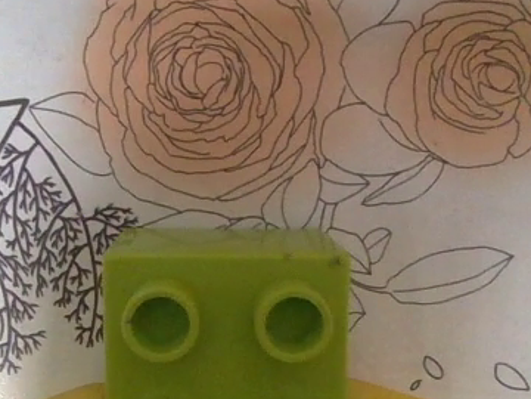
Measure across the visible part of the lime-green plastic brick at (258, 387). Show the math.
Physical span ≈ 3.2 cm
Opposite edges: (105, 387), (348, 387)
Apparent span = 348 − 105 = 243 px
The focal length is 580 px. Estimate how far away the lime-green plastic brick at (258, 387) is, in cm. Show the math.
Distance from the camera = focal length × physical span ÷ apparent span = 580 × 3.2 ÷ 243 = 7.6 cm
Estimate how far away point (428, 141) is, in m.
0.090
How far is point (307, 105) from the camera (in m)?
0.090
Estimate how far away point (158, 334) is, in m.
0.075
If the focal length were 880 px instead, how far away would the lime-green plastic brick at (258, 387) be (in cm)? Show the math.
Distance from the camera = focal length × physical span ÷ apparent span = 880 × 3.2 ÷ 243 = 11.6 cm
